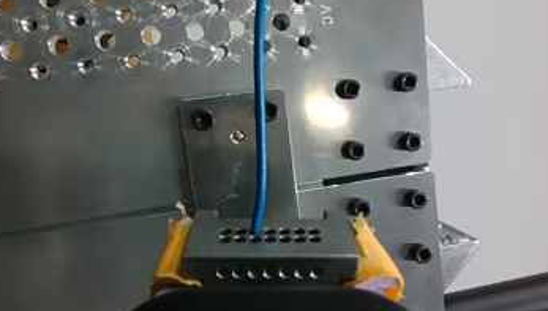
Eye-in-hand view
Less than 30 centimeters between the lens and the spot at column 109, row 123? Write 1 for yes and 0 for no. 1
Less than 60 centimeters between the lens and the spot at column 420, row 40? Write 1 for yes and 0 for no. 1
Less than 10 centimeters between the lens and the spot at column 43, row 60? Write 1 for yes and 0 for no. 0
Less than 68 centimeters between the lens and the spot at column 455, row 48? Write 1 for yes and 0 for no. 1
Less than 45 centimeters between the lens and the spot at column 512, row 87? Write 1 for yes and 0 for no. 1
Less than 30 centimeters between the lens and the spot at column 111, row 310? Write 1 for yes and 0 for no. 1
